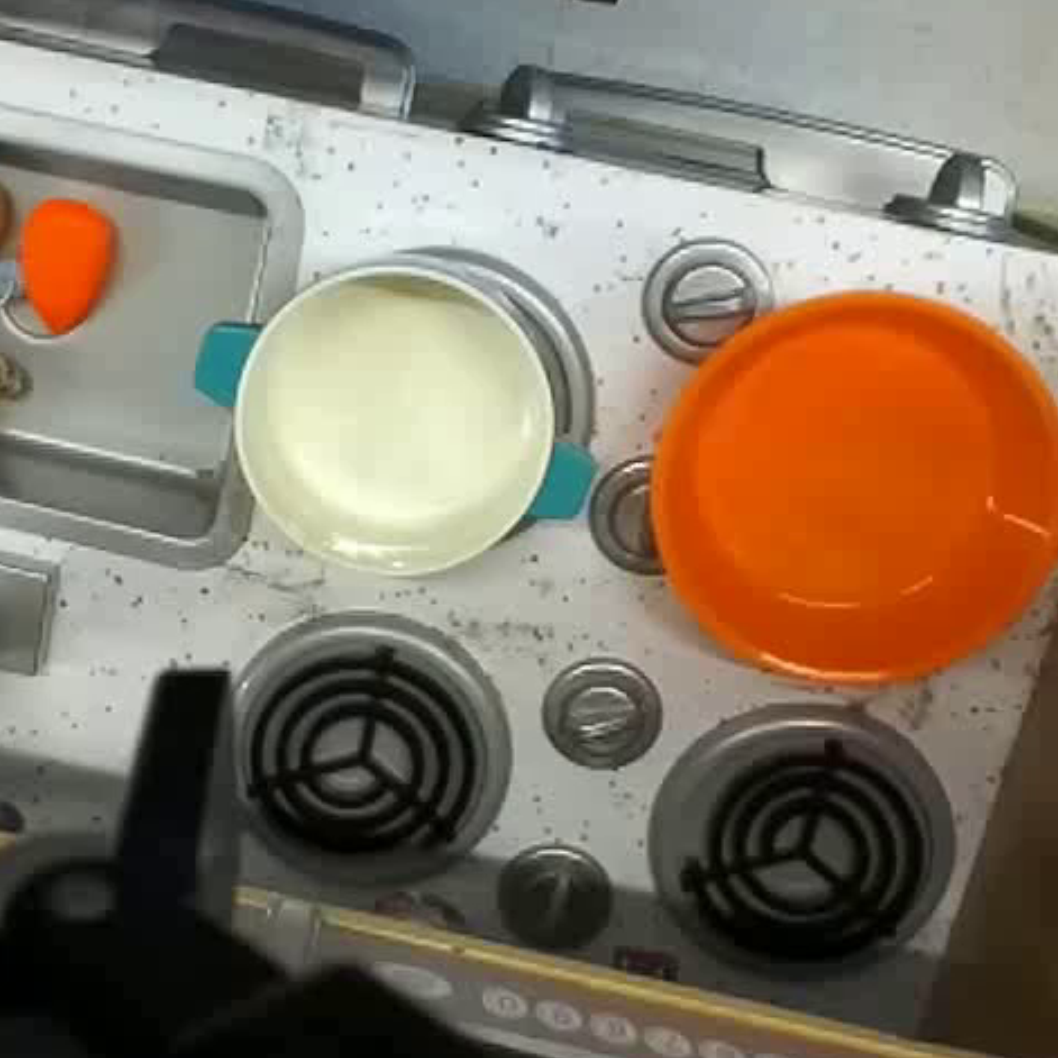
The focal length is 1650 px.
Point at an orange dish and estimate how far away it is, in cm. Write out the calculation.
Pixel: (865, 439)
Endpoints: (862, 293), (862, 681)
Size in pixels = 681 − 293 = 388 px
Actual size ≈ 15.7 cm
Distance = focal length × actual size / size in pixels = 1650 × 15.7 / 388 = 66.8 cm
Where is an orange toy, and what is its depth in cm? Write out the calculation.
Pixel: (66, 232)
Endpoints: (67, 201), (67, 333)
Size in pixels = 333 − 201 = 132 px
Actual size ≈ 6.0 cm
Distance = focal length × actual size / size in pixels = 1650 × 6.0 / 132 = 75.0 cm
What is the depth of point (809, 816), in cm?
72.4
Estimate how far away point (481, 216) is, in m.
0.683
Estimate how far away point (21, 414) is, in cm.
79.5
